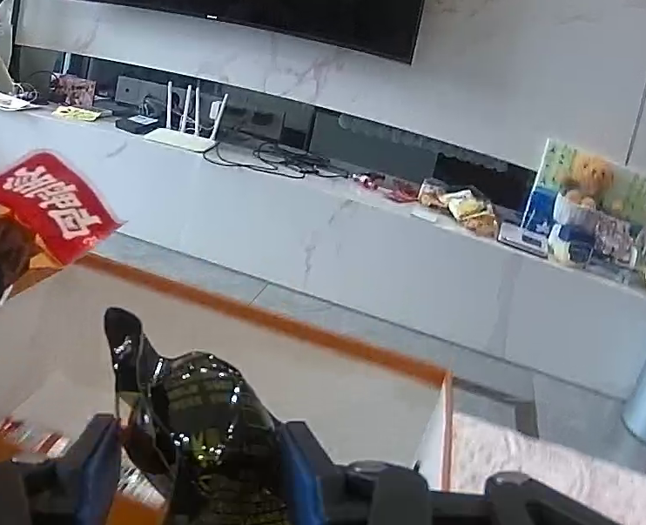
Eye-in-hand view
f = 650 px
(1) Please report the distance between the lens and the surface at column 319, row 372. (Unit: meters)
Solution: 0.44 m or so.
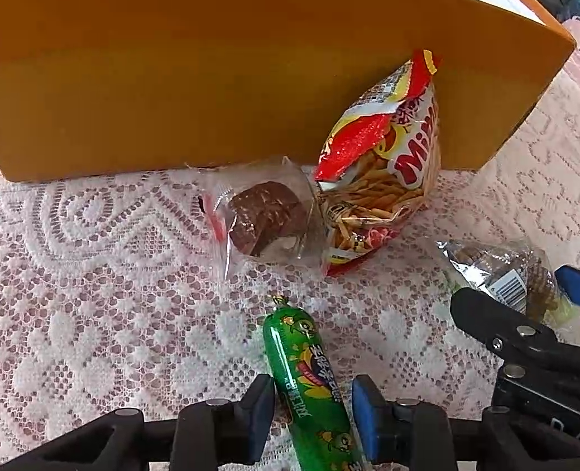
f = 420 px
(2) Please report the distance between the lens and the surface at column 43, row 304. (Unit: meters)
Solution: 0.17 m or so.
